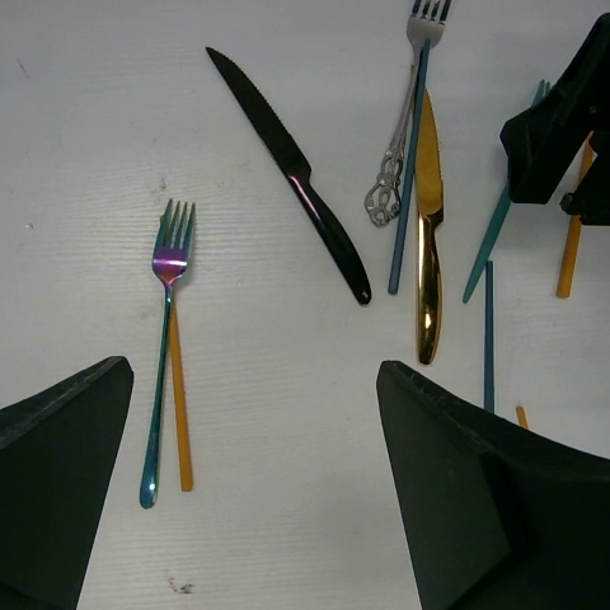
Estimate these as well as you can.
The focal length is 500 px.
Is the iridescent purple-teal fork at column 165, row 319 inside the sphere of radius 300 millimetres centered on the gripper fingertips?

Yes.

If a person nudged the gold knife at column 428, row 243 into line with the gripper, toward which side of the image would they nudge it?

left

